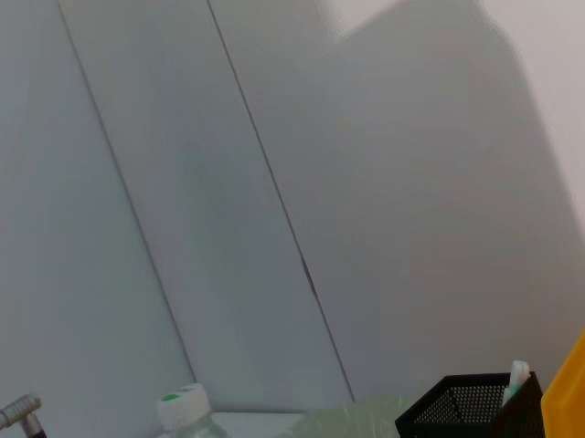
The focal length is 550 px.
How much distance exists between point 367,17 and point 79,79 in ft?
2.036

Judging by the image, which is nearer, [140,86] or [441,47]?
[441,47]

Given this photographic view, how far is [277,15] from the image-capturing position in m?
0.633

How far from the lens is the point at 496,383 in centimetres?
39.1

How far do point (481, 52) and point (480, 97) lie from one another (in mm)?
38

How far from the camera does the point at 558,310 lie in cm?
49.3

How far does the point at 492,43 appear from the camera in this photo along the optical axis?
1.559 feet

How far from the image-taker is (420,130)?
54.1 centimetres

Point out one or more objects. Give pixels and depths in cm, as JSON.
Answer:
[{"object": "bottle", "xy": [183, 411], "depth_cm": 34.7}]

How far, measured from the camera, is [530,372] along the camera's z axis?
37.3cm

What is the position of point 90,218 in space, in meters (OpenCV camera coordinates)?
(-0.348, -0.003, 0.933)

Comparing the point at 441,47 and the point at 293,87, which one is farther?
the point at 293,87

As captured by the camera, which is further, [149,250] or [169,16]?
[149,250]

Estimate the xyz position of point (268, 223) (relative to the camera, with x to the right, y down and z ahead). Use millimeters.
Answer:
(-40, 4, 734)

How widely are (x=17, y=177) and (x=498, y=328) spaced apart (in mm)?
736

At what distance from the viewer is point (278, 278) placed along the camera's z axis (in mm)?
749

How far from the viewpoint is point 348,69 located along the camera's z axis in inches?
22.91

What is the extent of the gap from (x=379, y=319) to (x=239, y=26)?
1.285 feet
